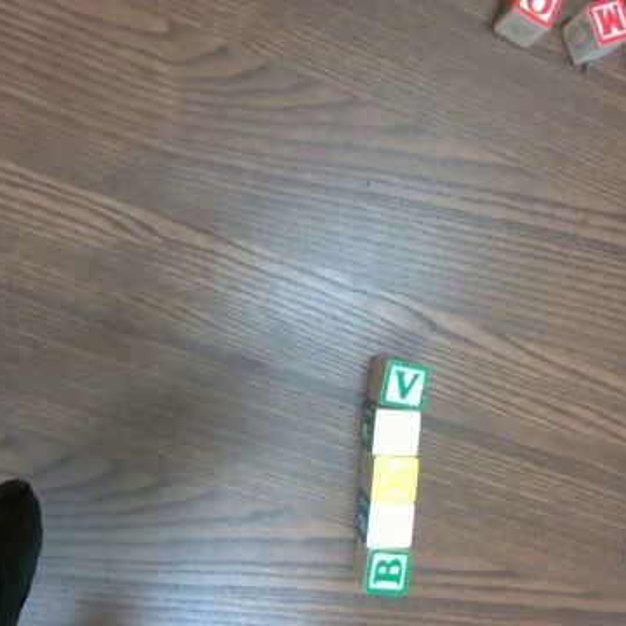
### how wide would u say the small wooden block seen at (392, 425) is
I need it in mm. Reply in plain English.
Roughly 36 millimetres.

